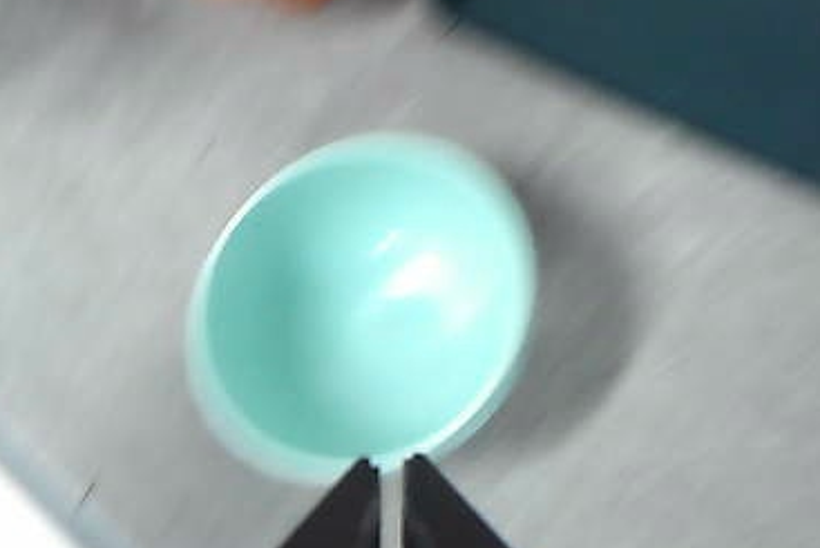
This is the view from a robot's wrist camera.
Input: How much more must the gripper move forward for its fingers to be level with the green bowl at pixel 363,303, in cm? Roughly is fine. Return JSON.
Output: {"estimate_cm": 25}
